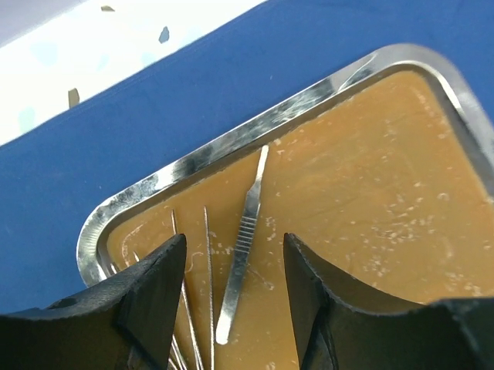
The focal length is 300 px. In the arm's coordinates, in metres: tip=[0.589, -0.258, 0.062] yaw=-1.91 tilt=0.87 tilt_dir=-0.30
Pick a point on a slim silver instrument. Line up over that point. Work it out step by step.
Slim silver instrument: pixel (252, 200)
Going straight down, the gripper lands at: (240, 228)
Error right in the image ≈ 0.008 m
Error up in the image ≈ 0.018 m
Image right, in the arm's axes = (cos(yaw), sin(yaw)) = (cos(-1.91), sin(-1.91)) = (-0.333, -0.943)
Image up, in the arm's axes = (-sin(yaw), cos(yaw)) = (0.943, -0.333)
Move = error right * image right + error up * image up = 0.008 * (-0.333, -0.943) + 0.018 * (0.943, -0.333) = (0.014, -0.014) m
Target = tip + move = (0.589, -0.258) + (0.014, -0.014) = (0.603, -0.272) m
Distance to move = sqrt(0.014^2 + (-0.014)^2) = 0.01980 m
Lined up already (within 0.02 m)? 0.01980 < 0.02, so yes
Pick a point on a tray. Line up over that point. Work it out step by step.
Tray: pixel (472, 127)
Going straight down, the gripper lands at: (240, 228)
Error right in the image ≈ 0.141 m
Error up in the image ≈ 0.063 m
Image right, in the arm's axes = (cos(yaw), sin(yaw)) = (cos(-1.91), sin(-1.91)) = (-0.333, -0.943)
Image up, in the arm's axes = (-sin(yaw), cos(yaw)) = (0.943, -0.333)
Move = error right * image right + error up * image up = 0.141 * (-0.333, -0.943) + 0.063 * (0.943, -0.333) = (0.012, -0.154) m
Target = tip + move = (0.589, -0.258) + (0.012, -0.154) = (0.601, -0.412) m
Distance to move = sqrt(0.012^2 + (-0.154)^2) = 0.154 m
Lined up already (within 0.02 m)? 0.154 >= 0.02, so no
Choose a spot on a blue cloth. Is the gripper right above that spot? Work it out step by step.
Blue cloth: pixel (98, 148)
Going straight down, the gripper lands at: (240, 228)
Error right in the image ≈ -0.092 m
Error up in the image ≈ 0.049 m
Image right, in the arm's axes = (cos(yaw), sin(yaw)) = (cos(-1.91), sin(-1.91)) = (-0.333, -0.943)
Image up, in the arm's axes = (-sin(yaw), cos(yaw)) = (0.943, -0.333)
Move = error right * image right + error up * image up = -0.092 * (-0.333, -0.943) + 0.049 * (0.943, -0.333) = (0.077, 0.070) m
Target = tip + move = (0.589, -0.258) + (0.077, 0.070) = (0.666, -0.188) m
Distance to move = sqrt(0.077^2 + 0.070^2) = 0.104 m
Lined up (within 0.02 m)? 0.104 >= 0.02, so no
